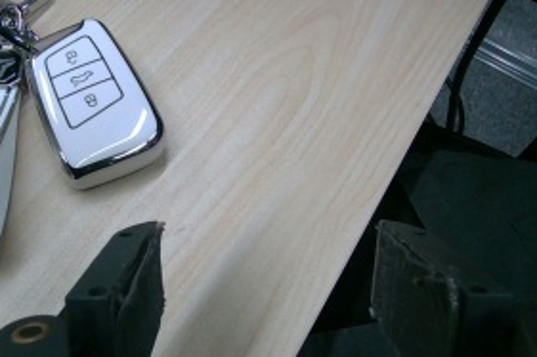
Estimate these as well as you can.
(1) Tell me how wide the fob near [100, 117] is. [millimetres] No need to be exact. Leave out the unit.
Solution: 37
